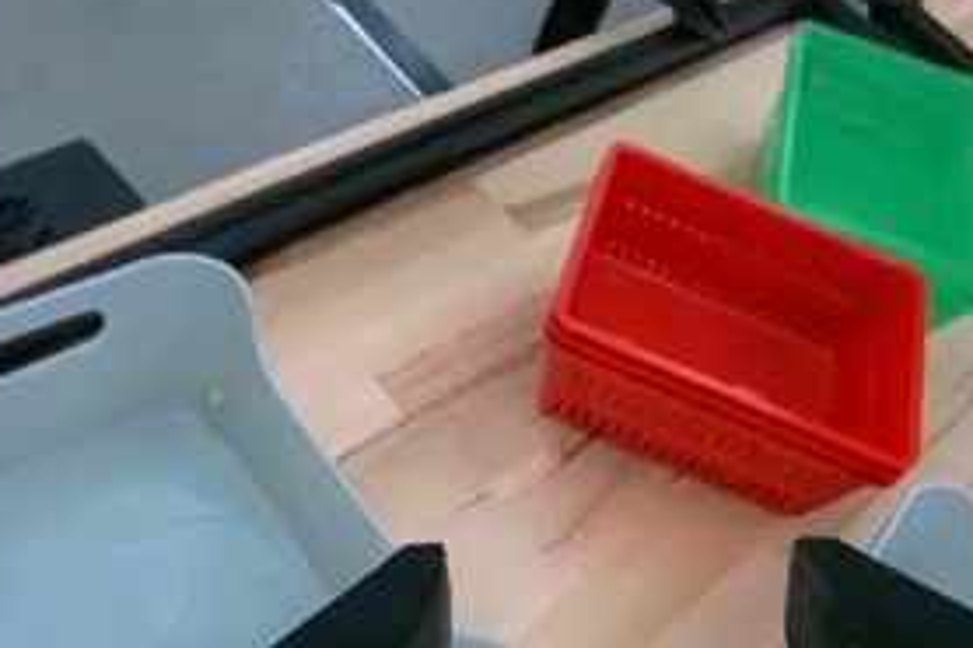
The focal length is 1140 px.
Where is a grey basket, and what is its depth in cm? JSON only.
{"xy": [103, 523], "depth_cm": 39.6}
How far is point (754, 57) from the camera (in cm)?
67.8
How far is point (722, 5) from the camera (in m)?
0.680
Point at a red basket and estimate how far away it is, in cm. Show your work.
Position in the image: (733, 331)
Edges: (569, 270), (920, 420)
Size in pixels = sqrt((920 - 569)^2 + (420 - 270)^2) = 382 px
True size: about 16.9 cm
Distance from the camera = focal length * true size / size in pixels = 1140 * 16.9 / 382 = 50.4 cm
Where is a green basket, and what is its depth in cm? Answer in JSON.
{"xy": [880, 141], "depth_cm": 62.3}
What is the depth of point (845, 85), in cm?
61.5
